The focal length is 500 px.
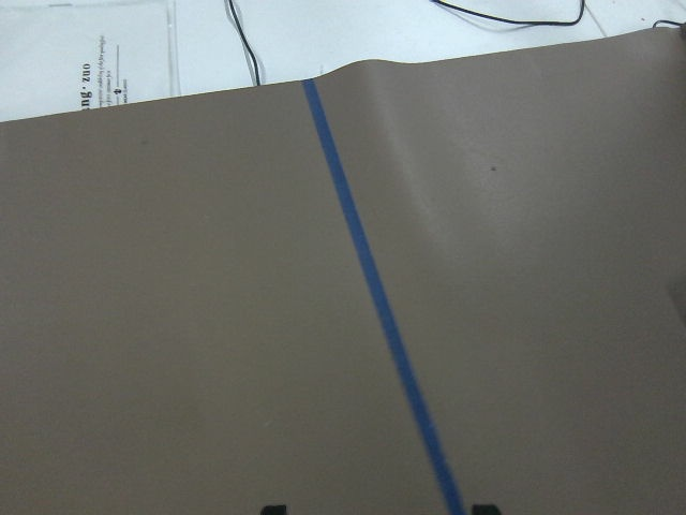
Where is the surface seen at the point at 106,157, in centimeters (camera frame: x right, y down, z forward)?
(-17.3, -7.5, 36.4)

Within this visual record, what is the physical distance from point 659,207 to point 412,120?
0.666 feet

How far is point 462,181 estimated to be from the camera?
0.38 meters

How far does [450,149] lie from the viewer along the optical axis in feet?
1.28

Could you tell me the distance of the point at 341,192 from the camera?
36.7 centimetres

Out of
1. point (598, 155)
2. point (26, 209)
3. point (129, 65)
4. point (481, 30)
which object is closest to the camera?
point (26, 209)

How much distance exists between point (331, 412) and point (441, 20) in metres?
0.50

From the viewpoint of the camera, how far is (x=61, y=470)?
0.909 feet

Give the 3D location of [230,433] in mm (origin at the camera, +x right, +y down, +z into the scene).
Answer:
(-66, 101, 292)

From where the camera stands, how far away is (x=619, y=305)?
0.35 m

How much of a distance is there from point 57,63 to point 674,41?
61.3cm

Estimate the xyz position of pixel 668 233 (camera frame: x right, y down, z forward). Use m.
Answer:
(0.245, -0.020, 0.375)

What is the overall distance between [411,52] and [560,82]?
20.0 cm

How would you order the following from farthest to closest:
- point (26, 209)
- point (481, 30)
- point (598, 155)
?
point (481, 30)
point (598, 155)
point (26, 209)

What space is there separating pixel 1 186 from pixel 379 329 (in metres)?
0.28

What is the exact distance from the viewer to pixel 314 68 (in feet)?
1.81

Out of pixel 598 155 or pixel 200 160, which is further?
pixel 598 155

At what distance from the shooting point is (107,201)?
13.73 inches

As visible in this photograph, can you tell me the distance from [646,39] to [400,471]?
1.464 ft

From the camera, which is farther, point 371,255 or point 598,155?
point 598,155

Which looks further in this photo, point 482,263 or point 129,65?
point 129,65

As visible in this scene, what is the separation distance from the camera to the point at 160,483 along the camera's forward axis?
0.28 m

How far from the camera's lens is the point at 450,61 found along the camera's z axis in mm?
429
